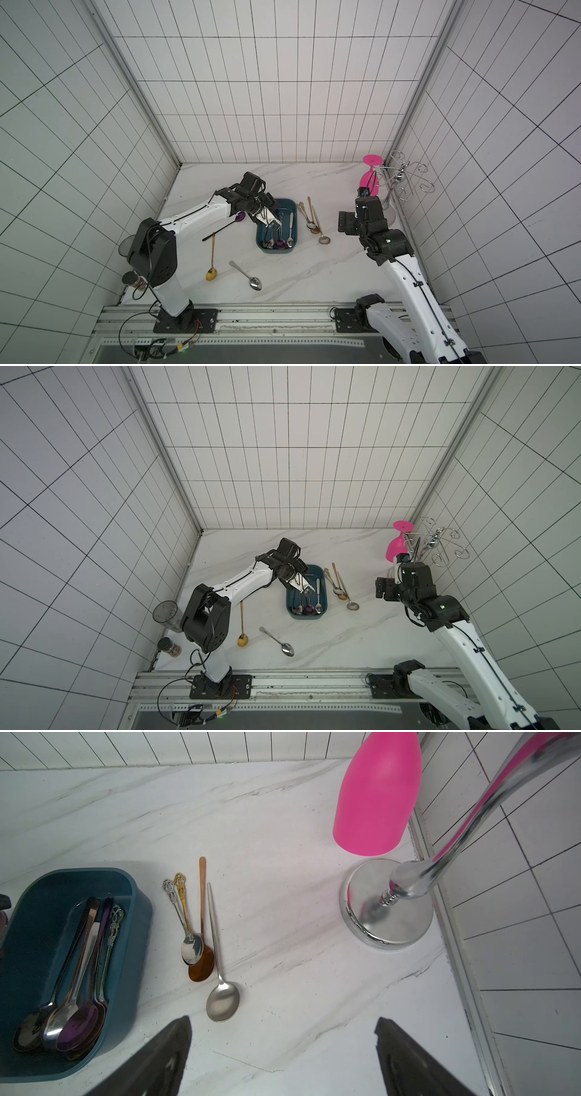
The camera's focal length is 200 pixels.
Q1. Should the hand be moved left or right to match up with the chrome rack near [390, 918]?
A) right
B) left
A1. A

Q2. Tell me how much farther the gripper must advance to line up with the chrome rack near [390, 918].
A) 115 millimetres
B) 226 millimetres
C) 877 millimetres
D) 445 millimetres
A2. B

